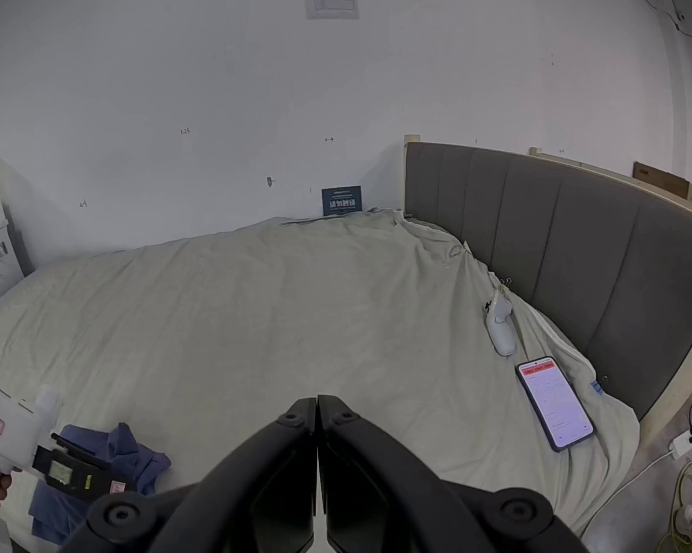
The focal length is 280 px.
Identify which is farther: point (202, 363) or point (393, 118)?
point (393, 118)

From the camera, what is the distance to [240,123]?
0.985 m

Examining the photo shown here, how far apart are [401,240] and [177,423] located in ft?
2.366

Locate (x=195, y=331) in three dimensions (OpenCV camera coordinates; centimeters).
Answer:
(-30.4, 11.3, 50.4)

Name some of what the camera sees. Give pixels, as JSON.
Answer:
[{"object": "shirt", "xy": [124, 449]}, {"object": "phone", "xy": [557, 407]}]

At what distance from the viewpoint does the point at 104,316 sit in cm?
53.5

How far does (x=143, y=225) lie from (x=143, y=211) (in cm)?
7.0

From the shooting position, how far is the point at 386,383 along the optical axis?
1.314 feet

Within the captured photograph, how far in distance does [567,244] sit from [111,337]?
93.7 centimetres

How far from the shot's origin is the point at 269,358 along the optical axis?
45.0 centimetres

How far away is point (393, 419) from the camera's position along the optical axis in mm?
346

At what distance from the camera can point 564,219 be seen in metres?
0.390

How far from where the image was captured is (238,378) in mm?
411

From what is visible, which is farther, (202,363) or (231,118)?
(231,118)

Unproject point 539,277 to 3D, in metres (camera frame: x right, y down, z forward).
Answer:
(0.379, 0.001, 0.465)

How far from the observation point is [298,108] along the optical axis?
3.308 ft

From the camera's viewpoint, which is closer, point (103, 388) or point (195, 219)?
point (103, 388)

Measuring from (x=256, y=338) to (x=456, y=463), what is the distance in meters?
0.391
